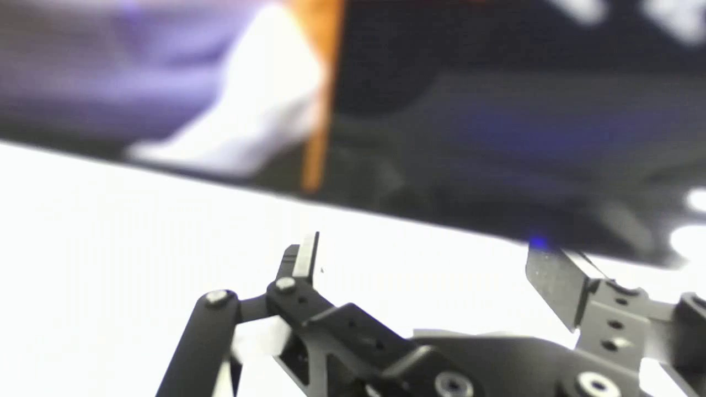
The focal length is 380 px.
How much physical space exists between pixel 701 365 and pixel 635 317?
29 mm

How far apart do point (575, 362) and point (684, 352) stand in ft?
0.177

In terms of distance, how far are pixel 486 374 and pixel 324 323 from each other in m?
0.038

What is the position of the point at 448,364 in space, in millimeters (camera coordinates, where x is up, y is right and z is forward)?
(-34, 20, 76)

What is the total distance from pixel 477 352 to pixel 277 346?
0.057 metres

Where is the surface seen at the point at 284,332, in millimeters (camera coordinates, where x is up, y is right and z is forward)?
(-39, -18, 109)

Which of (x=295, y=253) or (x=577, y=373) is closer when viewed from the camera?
(x=577, y=373)

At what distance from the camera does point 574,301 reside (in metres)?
0.125

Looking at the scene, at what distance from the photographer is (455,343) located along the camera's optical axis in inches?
3.43

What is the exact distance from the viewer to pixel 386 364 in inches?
3.08

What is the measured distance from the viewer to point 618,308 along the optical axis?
102 millimetres

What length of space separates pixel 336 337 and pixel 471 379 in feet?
0.098

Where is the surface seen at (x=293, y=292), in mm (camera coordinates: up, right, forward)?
(-28, -16, 111)

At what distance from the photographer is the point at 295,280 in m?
0.116

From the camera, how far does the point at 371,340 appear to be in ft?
0.282

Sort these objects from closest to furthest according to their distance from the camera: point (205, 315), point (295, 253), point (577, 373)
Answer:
point (577, 373) → point (205, 315) → point (295, 253)

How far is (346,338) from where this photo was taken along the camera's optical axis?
0.087m

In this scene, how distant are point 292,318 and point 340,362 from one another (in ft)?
0.061

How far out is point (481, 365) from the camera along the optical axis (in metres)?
0.081

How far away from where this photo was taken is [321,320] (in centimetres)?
9.4

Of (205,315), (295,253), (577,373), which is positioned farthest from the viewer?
(295,253)

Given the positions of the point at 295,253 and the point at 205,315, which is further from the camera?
the point at 295,253
